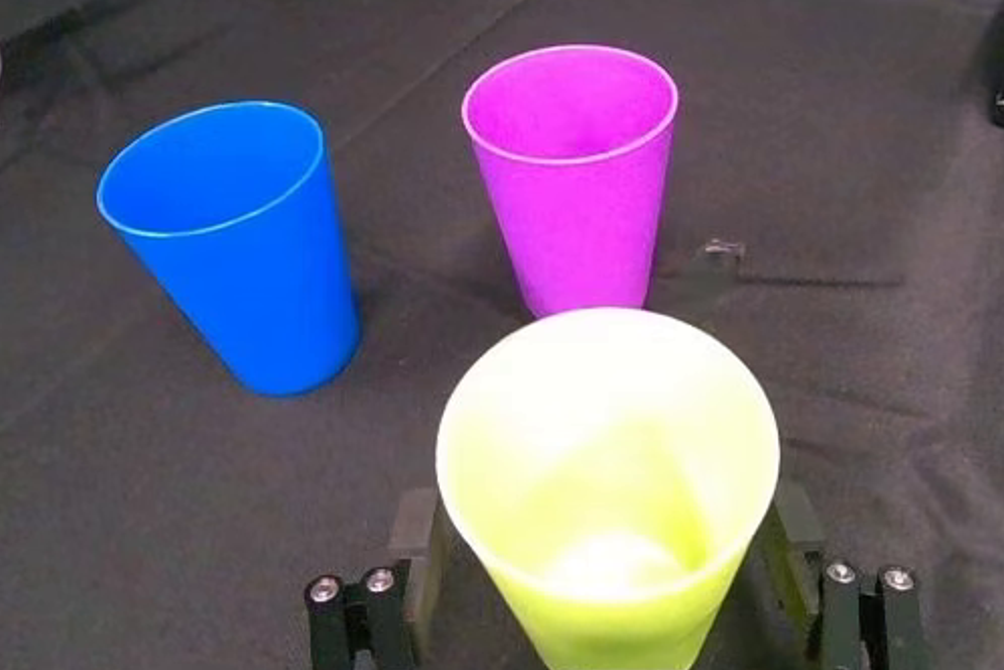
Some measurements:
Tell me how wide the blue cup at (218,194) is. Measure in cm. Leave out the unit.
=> 5.6
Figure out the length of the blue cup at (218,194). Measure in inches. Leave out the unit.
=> 3.7
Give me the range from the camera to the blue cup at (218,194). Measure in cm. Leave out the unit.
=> 26.0
